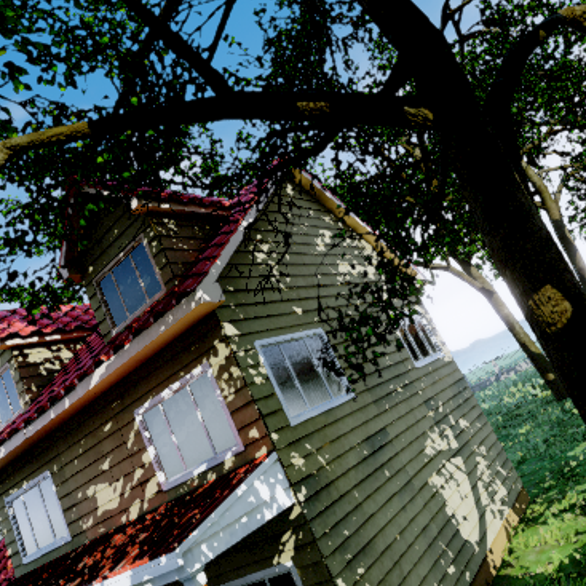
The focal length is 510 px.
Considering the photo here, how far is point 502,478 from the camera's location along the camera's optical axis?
12.0 m

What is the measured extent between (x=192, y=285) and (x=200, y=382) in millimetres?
1625

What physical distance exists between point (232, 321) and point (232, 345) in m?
0.44

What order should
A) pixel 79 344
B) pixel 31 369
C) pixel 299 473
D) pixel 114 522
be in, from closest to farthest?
pixel 299 473, pixel 114 522, pixel 31 369, pixel 79 344

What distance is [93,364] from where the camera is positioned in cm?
846

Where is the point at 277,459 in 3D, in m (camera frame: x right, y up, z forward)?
(-0.21, -2.28, 7.05)

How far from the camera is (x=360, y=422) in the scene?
8.90 metres

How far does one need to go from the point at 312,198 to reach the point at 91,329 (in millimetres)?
6091

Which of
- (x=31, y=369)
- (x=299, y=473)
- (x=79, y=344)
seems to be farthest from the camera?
(x=79, y=344)

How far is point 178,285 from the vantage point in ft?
26.2

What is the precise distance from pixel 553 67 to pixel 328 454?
31.3 metres

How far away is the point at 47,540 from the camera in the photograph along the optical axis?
417 inches

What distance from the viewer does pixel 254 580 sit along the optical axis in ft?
24.4

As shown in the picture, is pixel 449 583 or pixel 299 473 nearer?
pixel 299 473

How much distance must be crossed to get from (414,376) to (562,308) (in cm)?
864

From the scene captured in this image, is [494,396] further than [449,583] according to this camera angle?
Yes

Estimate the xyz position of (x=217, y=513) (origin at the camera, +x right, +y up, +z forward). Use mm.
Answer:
(-847, -2524, 5928)

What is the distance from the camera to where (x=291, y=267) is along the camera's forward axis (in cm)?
987

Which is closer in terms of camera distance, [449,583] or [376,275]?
[449,583]

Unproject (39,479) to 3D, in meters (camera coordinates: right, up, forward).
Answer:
(-5.07, -3.76, 10.58)

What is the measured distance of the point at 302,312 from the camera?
937 centimetres

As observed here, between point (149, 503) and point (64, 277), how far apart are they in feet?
13.7

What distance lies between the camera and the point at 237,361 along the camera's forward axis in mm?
7454
